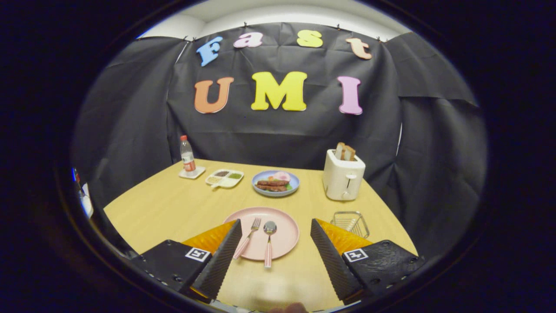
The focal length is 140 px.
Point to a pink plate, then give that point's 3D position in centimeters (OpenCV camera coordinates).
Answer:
[284, 223], at (0.8, 20.6, 35.6)

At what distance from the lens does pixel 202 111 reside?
0.819 m

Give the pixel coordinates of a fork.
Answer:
(244,244)

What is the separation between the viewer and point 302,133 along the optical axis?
844mm

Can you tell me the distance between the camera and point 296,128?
841 mm

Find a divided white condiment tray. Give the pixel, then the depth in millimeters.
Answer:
[224, 178], 578 millimeters

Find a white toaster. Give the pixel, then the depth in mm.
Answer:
(343,176), 448 mm

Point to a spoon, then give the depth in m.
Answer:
(268, 244), 0.280 m

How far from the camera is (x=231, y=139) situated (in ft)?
2.877

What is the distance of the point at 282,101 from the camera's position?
797 millimetres

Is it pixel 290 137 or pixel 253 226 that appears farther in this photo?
pixel 290 137

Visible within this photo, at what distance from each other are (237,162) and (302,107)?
58.9cm

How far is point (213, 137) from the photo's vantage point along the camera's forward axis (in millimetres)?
873

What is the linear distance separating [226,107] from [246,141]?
0.305m

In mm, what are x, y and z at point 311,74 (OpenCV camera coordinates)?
(188, -627, 728)

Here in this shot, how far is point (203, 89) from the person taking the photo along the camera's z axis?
772 millimetres

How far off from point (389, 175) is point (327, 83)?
2.918ft

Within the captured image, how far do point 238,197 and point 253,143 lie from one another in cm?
48.8

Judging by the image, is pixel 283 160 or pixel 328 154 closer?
pixel 328 154

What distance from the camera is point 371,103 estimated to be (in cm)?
73.2

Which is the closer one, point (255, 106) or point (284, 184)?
point (284, 184)

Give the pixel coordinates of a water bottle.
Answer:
[187, 157]

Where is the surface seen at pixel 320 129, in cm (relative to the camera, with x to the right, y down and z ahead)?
(24.1, -21.8, 83.2)
